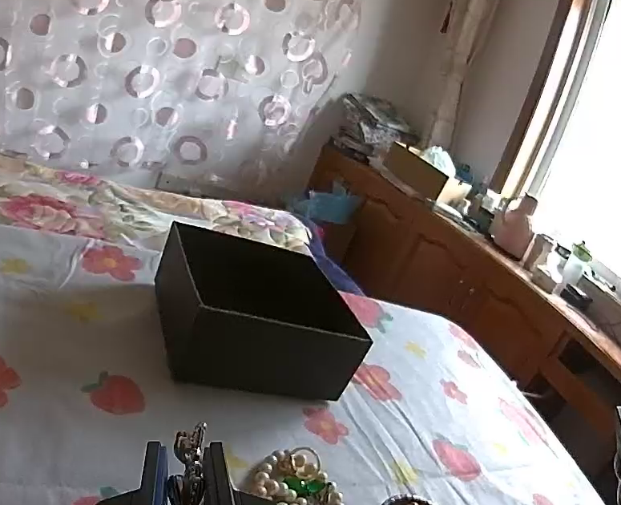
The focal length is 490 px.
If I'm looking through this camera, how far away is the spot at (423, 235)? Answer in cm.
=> 187.4cm
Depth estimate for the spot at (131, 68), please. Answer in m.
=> 1.858m
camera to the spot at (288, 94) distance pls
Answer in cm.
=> 221.9cm
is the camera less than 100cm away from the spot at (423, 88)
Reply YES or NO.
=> NO
